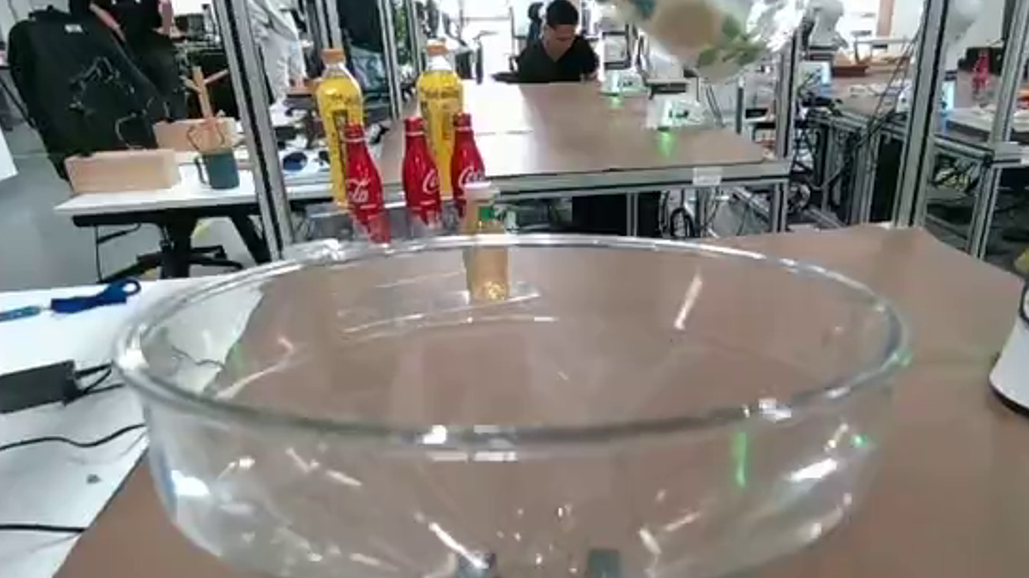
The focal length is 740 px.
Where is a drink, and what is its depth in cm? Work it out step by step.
Location: (438, 87)
Endpoints: (439, 42), (439, 197)
Size in pixels = 197 - 42 = 155 px
True size: about 24.2 cm
Distance = focal length * true size / size in pixels = 740 * 24.2 / 155 = 115.5 cm
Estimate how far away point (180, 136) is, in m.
2.20
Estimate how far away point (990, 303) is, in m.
1.06
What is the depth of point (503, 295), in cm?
19.6
